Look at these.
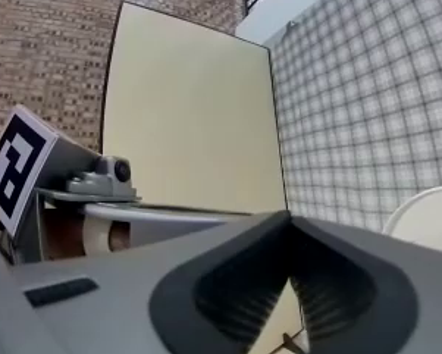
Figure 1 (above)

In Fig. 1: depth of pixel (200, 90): 39.4 in
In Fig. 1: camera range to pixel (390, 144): 22.4 in
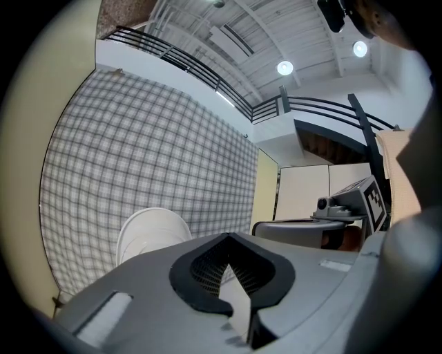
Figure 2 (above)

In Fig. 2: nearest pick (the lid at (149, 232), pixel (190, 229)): The lid at (149, 232)
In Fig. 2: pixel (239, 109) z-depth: 97.7 in
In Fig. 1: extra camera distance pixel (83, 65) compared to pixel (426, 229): 68.1 in
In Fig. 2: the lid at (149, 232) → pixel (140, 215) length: 3.5 in
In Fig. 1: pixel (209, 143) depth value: 40.7 in
